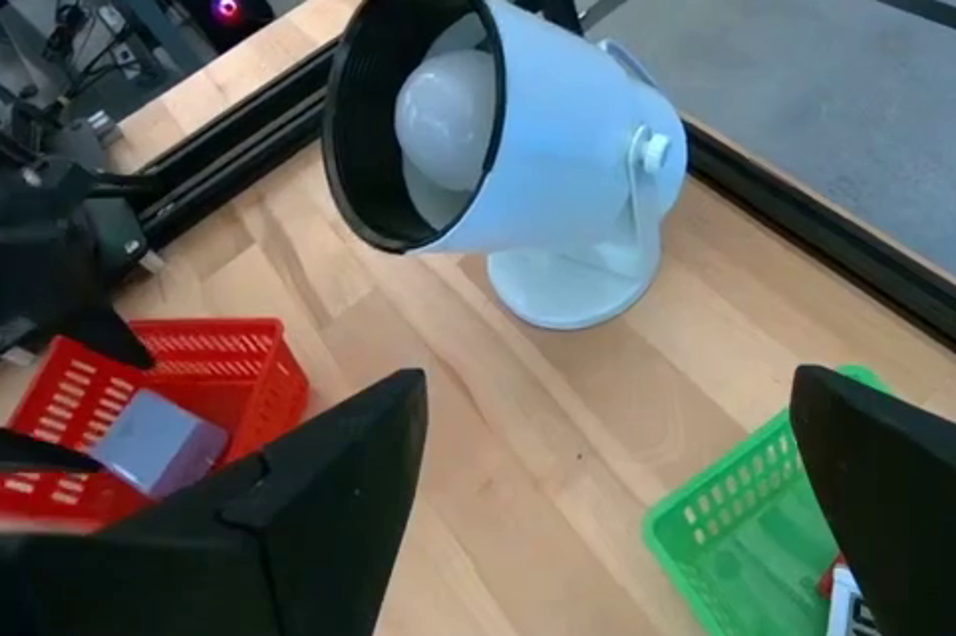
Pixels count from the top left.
- What's the lateral misalignment of the green basket seen at column 738, row 535 relative to the jaws? Tell me briefly.
- Around 0.071 meters to the right.
- How far from the tips of my gripper is the red basket seen at column 225, row 372? Tell me briefly.
- It's 0.355 meters.
- What's the approach distance from the fingertips to the white lamp? Tell me briefly.
- Approx. 0.129 meters.
